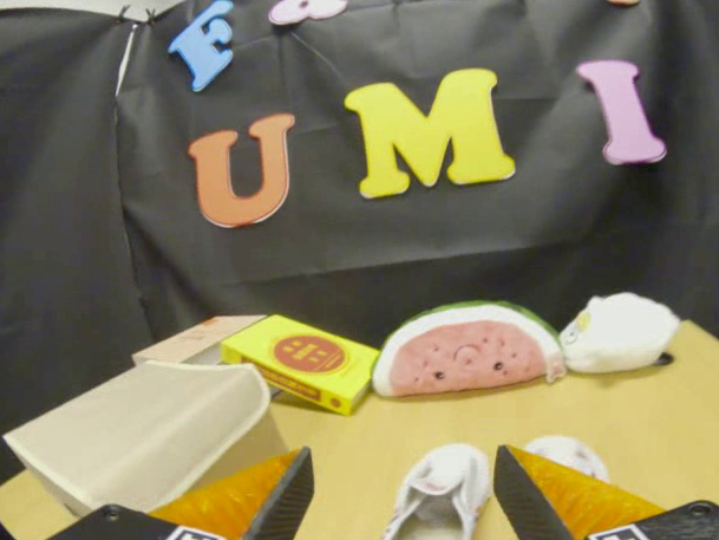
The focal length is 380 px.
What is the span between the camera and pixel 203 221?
106.6 centimetres

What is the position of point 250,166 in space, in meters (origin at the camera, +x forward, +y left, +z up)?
(1.002, 0.311, 0.331)

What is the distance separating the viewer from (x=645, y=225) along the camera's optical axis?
2.329ft

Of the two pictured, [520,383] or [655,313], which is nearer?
[655,313]

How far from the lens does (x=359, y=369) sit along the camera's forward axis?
644 millimetres

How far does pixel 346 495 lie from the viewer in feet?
1.234

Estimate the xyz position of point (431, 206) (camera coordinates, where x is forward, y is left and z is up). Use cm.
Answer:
(86.7, -16.5, 17.2)

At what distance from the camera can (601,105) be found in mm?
682

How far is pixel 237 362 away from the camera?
0.637 meters

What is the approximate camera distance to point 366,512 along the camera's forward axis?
34.2cm

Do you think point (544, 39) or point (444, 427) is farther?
point (544, 39)

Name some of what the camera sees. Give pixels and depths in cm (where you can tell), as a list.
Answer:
- beige storage box (149, 436)
- white shoe (426, 531)
- yellow carton (302, 362): 63.8 cm
- wooden table (710, 430)
- brown box (196, 338): 74.6 cm
- watermelon-slice plush (464, 350): 54.9 cm

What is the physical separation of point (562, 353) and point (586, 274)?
0.347 meters

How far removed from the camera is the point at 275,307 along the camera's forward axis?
1.018 meters

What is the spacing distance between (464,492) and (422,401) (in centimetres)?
32.5

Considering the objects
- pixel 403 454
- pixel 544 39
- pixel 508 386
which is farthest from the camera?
pixel 544 39

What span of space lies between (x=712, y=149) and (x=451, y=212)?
0.751 m

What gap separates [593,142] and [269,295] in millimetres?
934
